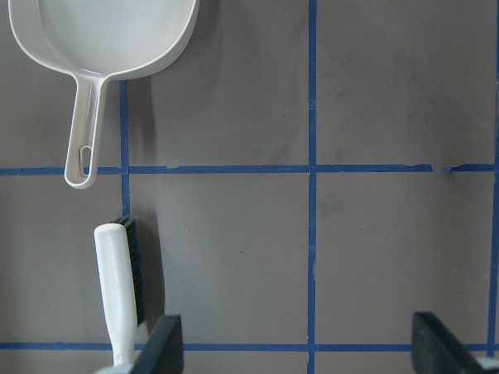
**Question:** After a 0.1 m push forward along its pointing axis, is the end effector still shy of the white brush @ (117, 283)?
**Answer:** yes

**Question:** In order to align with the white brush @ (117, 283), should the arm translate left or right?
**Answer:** I'd say left.

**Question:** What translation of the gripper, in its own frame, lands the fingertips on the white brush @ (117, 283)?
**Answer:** You'd move 0.192 m to the left, 0.089 m down and 0.292 m forward.

